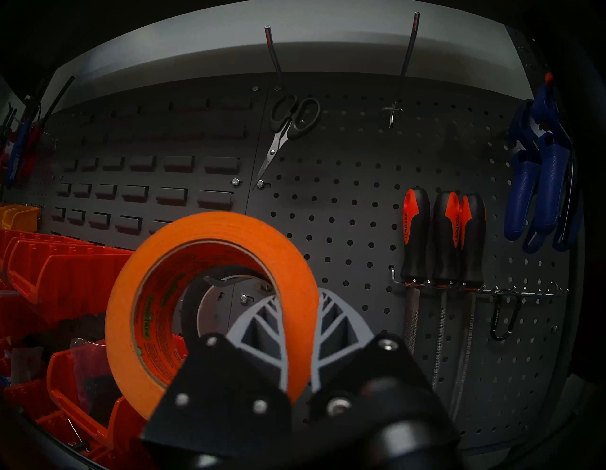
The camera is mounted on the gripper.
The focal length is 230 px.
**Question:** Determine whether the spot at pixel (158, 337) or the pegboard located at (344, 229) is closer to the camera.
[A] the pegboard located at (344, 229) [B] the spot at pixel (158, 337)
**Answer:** [B]

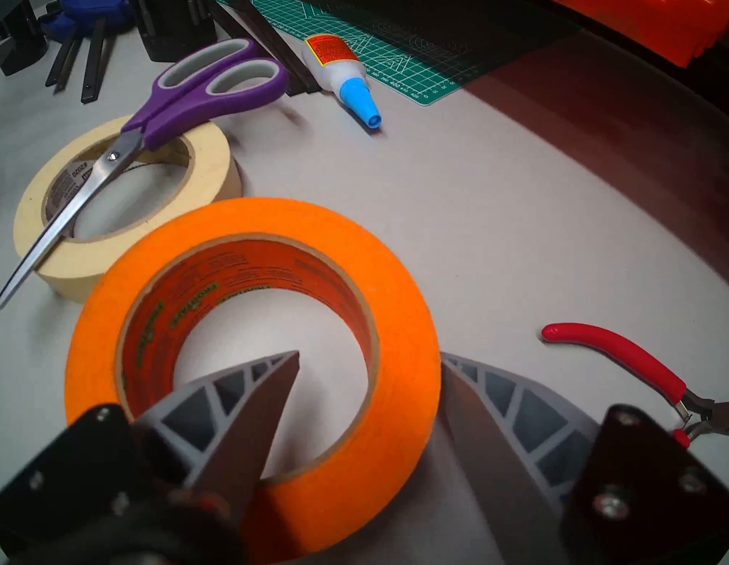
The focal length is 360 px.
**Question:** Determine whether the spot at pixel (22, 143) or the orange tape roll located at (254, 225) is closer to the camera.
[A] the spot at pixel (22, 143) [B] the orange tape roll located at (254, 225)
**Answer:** [B]

